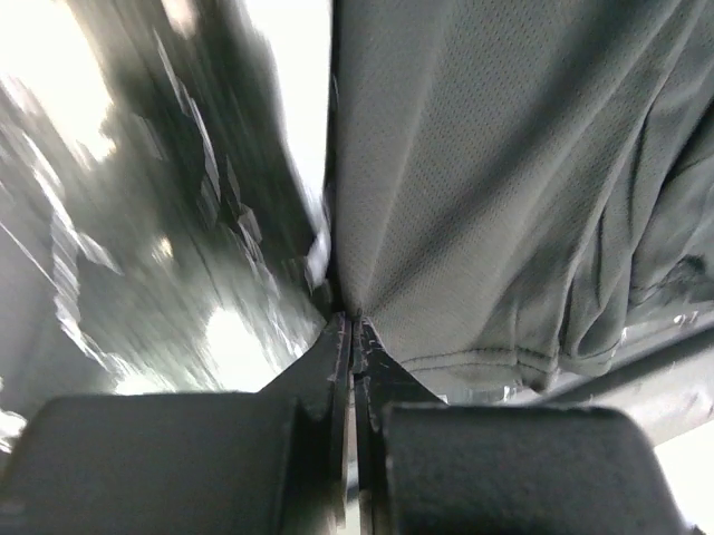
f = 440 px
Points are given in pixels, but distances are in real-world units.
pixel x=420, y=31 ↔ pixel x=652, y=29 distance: 7.2 centimeters
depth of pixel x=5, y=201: 9.6 centimeters
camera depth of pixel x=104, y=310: 12.0 centimeters
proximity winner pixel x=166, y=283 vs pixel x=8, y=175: pixel x=8, y=175
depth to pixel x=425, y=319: 16.9 centimeters
